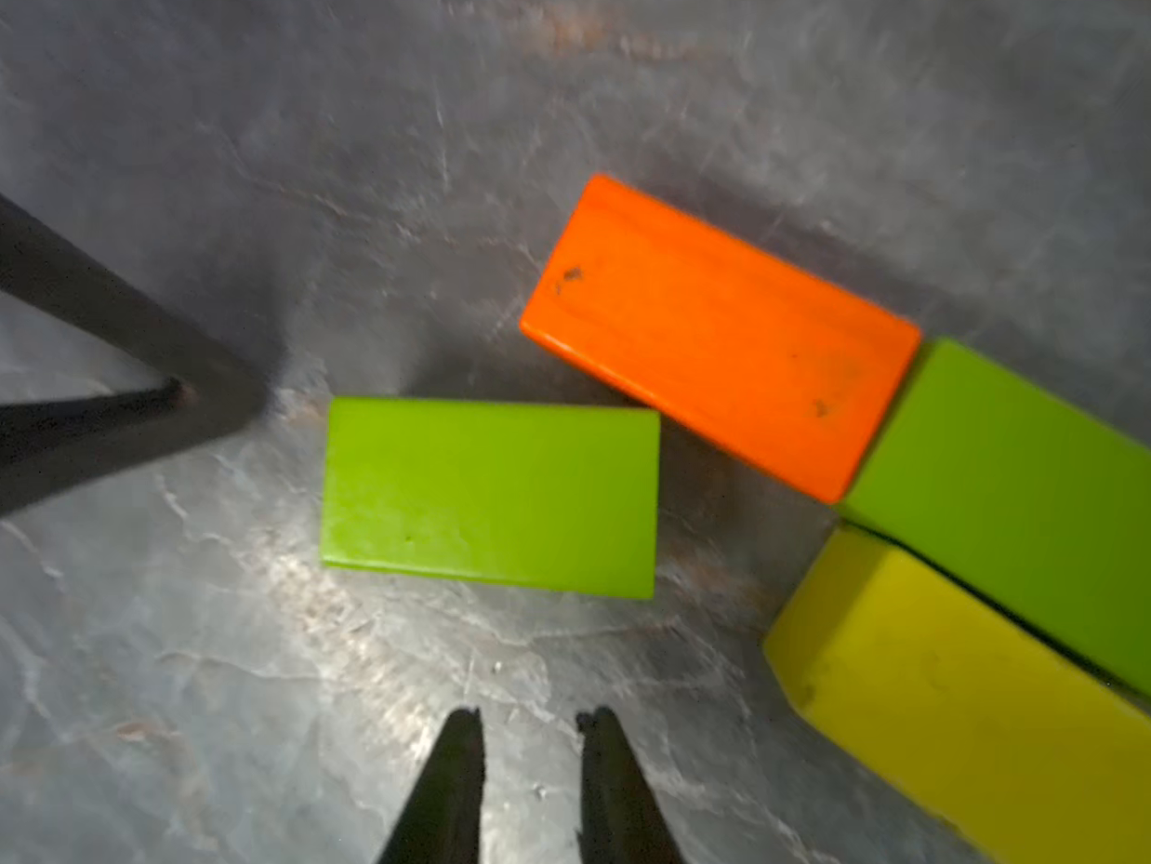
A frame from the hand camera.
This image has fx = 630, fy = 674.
- I need the length of the painted wooden orange brick near (751,350).
- Roughly 0.056 m.
